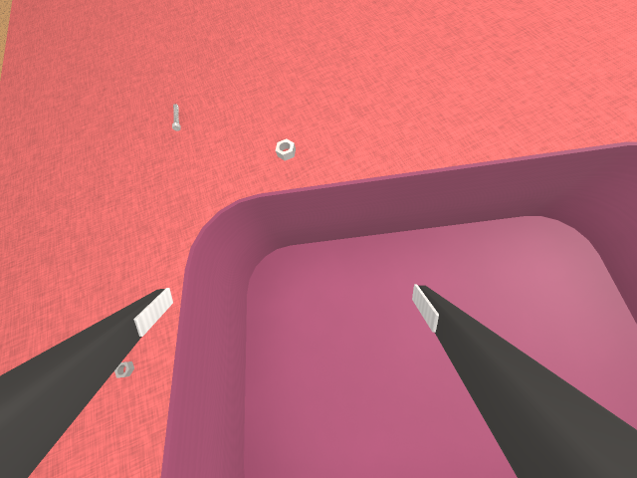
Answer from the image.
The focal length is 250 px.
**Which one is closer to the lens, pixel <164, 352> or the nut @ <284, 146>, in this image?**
The closer one is pixel <164, 352>.

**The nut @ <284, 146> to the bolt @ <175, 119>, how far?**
I get 12.7 centimeters.

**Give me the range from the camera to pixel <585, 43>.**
I'd estimate 24.4 centimeters.

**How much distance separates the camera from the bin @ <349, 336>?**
Depth: 16.9 centimeters.

